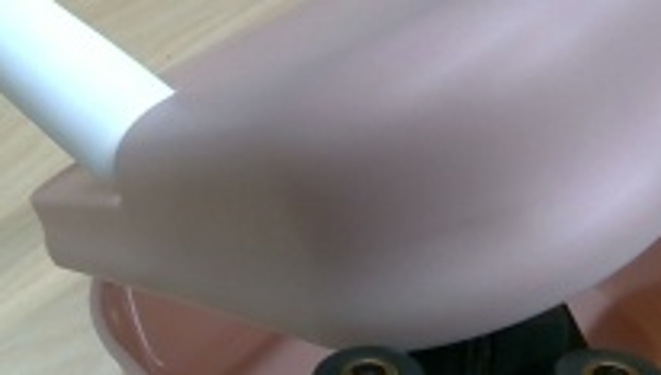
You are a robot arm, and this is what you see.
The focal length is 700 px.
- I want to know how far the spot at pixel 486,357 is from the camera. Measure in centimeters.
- approx. 8.3 cm
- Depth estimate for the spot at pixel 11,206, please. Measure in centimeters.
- approx. 34.8 cm
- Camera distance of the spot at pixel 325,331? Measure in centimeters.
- approx. 9.1 cm
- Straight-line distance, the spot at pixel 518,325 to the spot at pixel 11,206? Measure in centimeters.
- approx. 31.7 cm
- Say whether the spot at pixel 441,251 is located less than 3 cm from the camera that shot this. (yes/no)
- no
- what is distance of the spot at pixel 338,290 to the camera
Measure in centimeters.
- approx. 8.6 cm
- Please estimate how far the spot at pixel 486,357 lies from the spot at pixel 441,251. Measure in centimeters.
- approx. 1.5 cm
